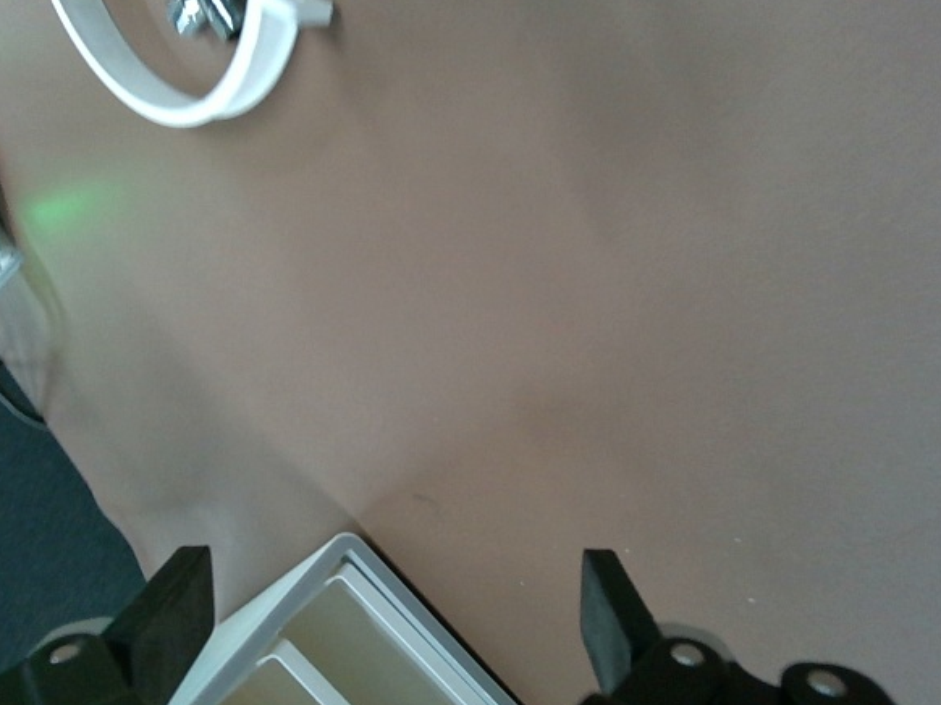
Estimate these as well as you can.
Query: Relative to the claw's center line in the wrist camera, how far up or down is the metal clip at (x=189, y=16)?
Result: 0.202 metres up
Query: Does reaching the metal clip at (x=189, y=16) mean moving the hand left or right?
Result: left
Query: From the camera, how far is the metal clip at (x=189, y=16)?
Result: 0.285 metres
